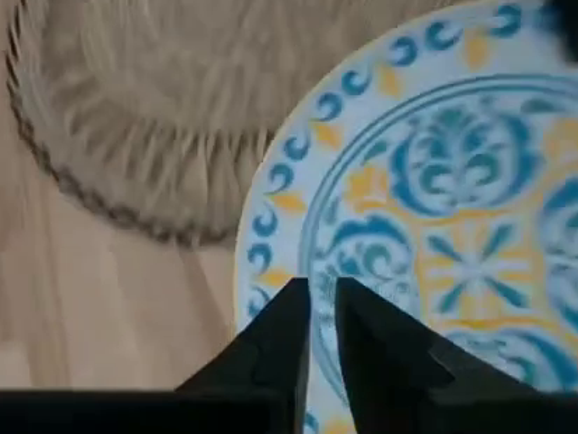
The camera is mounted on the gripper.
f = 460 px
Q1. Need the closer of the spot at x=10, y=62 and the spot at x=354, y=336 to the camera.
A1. spot at x=354, y=336

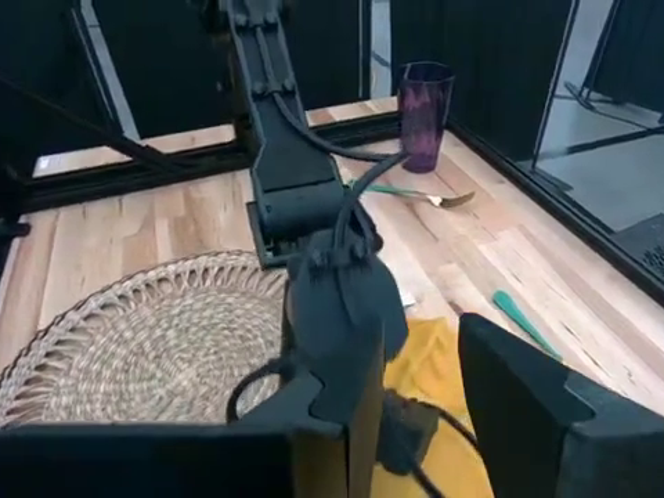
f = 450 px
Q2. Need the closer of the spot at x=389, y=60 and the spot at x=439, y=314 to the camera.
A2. spot at x=439, y=314

